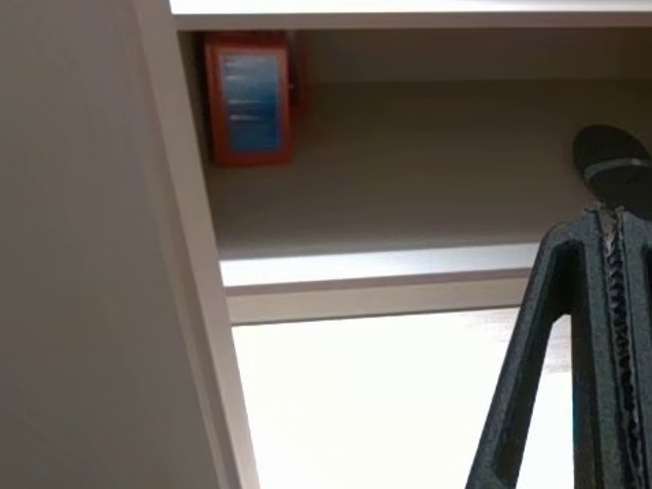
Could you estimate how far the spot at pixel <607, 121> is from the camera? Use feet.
Around 4.5 feet.
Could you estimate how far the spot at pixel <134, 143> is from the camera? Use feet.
Around 1.9 feet.
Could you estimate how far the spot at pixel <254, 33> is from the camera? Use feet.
Around 4.1 feet.
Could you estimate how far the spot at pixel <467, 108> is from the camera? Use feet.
Around 4.7 feet.
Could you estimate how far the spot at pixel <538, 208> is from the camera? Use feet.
Around 4.0 feet.
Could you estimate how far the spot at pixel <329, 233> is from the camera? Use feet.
Around 4.1 feet.
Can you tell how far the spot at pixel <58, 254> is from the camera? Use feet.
2.1 feet from the camera.
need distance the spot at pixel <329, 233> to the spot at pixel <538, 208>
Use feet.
About 1.0 feet apart.
